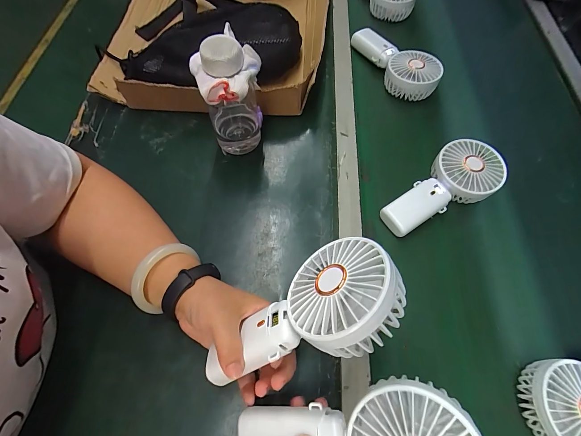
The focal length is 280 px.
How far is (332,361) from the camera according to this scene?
0.990 ft

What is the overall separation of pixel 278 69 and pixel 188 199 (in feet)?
0.861

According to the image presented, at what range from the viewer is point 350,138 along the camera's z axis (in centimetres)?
43.9

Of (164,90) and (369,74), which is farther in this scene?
(369,74)

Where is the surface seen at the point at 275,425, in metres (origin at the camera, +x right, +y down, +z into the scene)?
(-0.013, 0.172, 0.234)

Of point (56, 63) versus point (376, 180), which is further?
point (56, 63)

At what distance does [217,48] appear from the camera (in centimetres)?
28.9

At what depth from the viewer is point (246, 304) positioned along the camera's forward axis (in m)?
0.264

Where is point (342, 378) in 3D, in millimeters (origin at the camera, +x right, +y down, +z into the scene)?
(55, 171, 301)

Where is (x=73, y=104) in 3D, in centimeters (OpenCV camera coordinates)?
(-120.7, -63.3, 157.1)

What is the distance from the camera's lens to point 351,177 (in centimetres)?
40.7

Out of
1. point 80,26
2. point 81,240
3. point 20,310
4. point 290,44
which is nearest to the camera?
point 20,310

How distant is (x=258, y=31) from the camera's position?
1.450 feet

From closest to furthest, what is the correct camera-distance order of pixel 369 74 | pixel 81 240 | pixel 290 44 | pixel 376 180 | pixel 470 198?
pixel 81 240 → pixel 470 198 → pixel 290 44 → pixel 369 74 → pixel 376 180

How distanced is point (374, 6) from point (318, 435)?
2.373 feet

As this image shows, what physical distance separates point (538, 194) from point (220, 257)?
1.562 feet

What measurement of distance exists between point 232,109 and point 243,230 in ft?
0.591

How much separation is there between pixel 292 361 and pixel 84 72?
1881 millimetres

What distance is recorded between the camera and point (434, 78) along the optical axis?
44.5cm

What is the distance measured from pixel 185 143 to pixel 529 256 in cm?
51.4

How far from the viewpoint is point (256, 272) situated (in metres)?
0.344

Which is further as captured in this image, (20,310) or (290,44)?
(290,44)

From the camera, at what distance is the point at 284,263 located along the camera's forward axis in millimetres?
349
